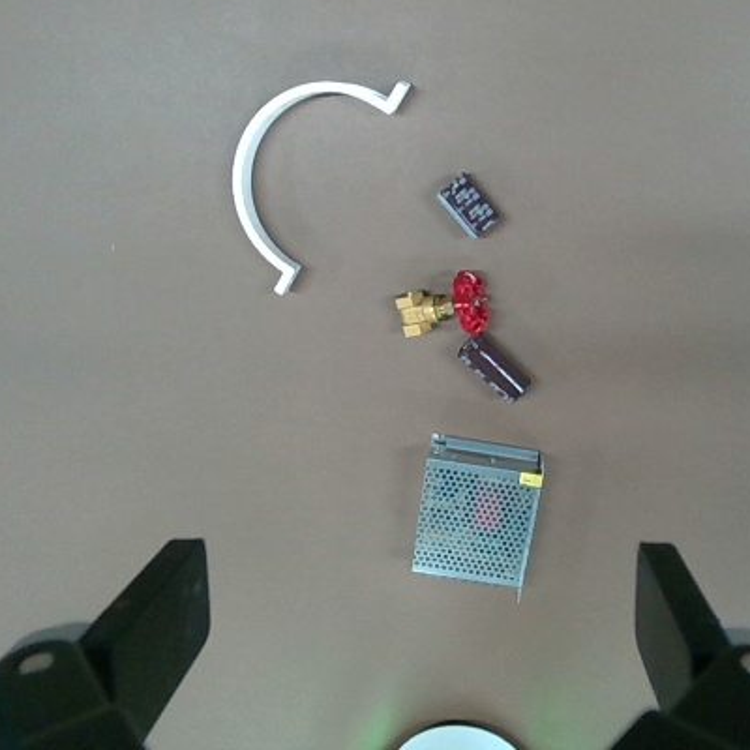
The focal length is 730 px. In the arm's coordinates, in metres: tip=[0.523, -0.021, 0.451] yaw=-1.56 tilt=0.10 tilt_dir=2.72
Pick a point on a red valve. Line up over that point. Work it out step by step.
Red valve: pixel (471, 304)
Spot straight below the gripper: (477, 287)
Offset right in the picture ≈ -0.005 m
Offset up in the picture ≈ -0.011 m
Picture right, in the arm's axes = (cos(yaw), sin(yaw)) = (cos(-1.56), sin(-1.56)) = (0.011, -1.000)
Picture up, in the arm's axes = (-sin(yaw), cos(yaw)) = (1.000, 0.011)
Move = offset right · picture right + offset up · picture up = -0.005 · (0.011, -1.000) + (-0.011) · (1.000, 0.011) = (-0.011, 0.005) m
Target = tip + move = (0.523, -0.021) + (-0.011, 0.005) = (0.512, -0.016) m
Length of the move = √((-0.011)² + 0.005²) = 0.012 m
Lined up before moving (within 0.02 m)? 0.012 < 0.02, so yes
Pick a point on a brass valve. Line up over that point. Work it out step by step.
Brass valve: pixel (420, 310)
Spot straight below the gripper: (477, 287)
Offset right in the picture ≈ -0.047 m
Offset up in the picture ≈ -0.018 m
Picture right, in the arm's axes = (cos(yaw), sin(yaw)) = (cos(-1.56), sin(-1.56)) = (0.011, -1.000)
Picture up, in the arm's axes = (-sin(yaw), cos(yaw)) = (1.000, 0.011)
Move = offset right · picture right + offset up · picture up = -0.047 · (0.011, -1.000) + (-0.018) · (1.000, 0.011) = (-0.019, 0.047) m
Target = tip + move = (0.523, -0.021) + (-0.019, 0.047) = (0.504, 0.026) m
Length of the move = √((-0.019)² + 0.047²) = 0.051 m
Lined up before moving (within 0.02 m)? 0.051 ≥ 0.02, so no
